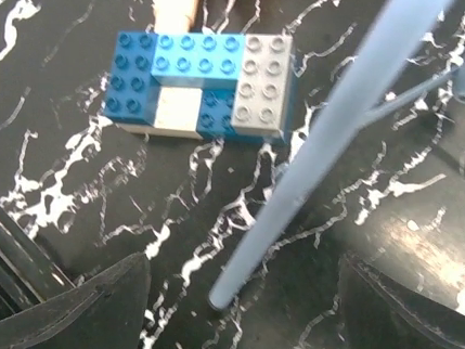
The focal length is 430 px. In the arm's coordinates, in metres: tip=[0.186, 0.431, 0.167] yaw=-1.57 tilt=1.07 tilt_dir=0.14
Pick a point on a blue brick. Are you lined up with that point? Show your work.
Blue brick: at (194, 60)
Where the gripper would land if lowered straight down: (300, 278)
Error right in the image: about -0.063 m
Error up in the image: about 0.146 m
Image right, in the arm's axes = (cos(yaw), sin(yaw)) = (cos(-1.57), sin(-1.57)) = (0.001, -1.000)
Image up, in the arm's axes = (-sin(yaw), cos(yaw)) = (1.000, 0.001)
Move = error right * image right + error up * image up = -0.063 * (0.001, -1.000) + 0.146 * (1.000, 0.001) = (0.146, 0.063) m
Goal = tip + move = (0.186, 0.431) + (0.146, 0.063) = (0.332, 0.494) m
Length of the move = sqrt(0.146^2 + 0.063^2) = 0.159 m
Lined up (within 0.02 m)? 0.159 >= 0.02, so no
